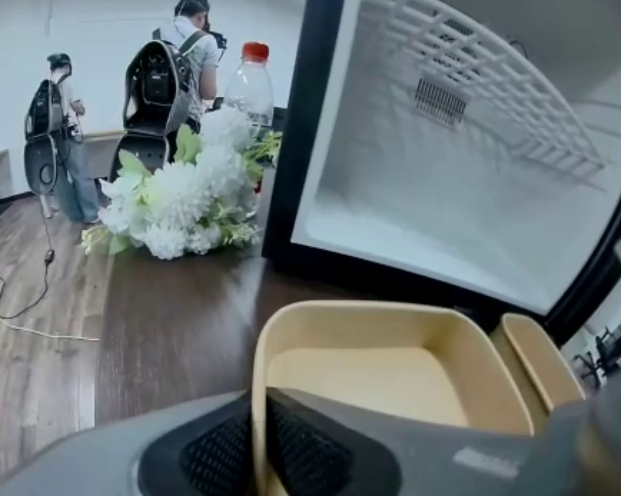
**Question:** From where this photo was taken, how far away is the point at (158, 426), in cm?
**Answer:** 4.4 centimeters

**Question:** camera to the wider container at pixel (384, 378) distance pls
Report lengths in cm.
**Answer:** 13.8 centimeters

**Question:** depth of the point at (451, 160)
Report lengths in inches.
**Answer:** 13.7 inches

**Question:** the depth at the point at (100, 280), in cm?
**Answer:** 91.4 centimeters

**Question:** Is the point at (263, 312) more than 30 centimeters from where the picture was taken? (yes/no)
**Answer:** no

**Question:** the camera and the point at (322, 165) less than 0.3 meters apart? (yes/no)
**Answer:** yes

